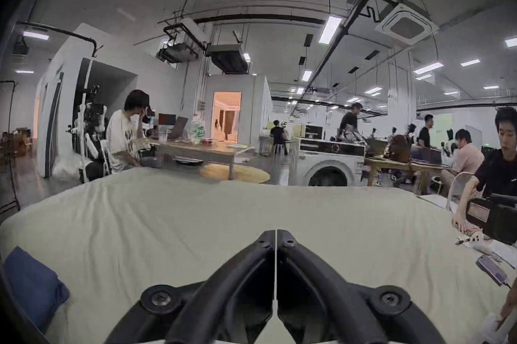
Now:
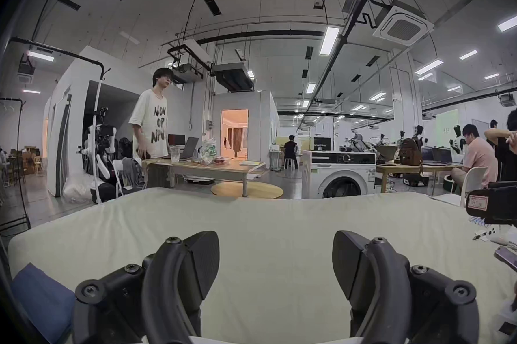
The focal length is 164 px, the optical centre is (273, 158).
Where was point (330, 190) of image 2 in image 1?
[316, 178]
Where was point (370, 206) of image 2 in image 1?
[355, 199]
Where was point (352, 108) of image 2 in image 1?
[346, 99]
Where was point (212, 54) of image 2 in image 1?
[209, 34]
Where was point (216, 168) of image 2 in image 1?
[203, 149]
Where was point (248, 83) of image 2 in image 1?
[243, 66]
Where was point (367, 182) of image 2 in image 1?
[354, 174]
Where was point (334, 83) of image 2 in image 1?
[331, 73]
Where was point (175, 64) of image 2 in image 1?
[170, 42]
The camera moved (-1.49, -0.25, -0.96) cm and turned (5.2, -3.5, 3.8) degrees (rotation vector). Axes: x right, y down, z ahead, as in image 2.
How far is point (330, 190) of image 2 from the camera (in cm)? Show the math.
Same point in image 1: (316, 178)
Lens distortion: small
Corrected for the turn = (316, 178) rotated by (-5.2, 3.5, -3.8) degrees = (329, 190)
Parallax in x = 329 - 330 = -1 px, too small to triangulate
Depth by eye ≈ 129.7 cm
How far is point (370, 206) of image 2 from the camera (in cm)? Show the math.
Same point in image 1: (355, 199)
Lens distortion: too large to triangulate
Depth by eye ≈ 75.8 cm
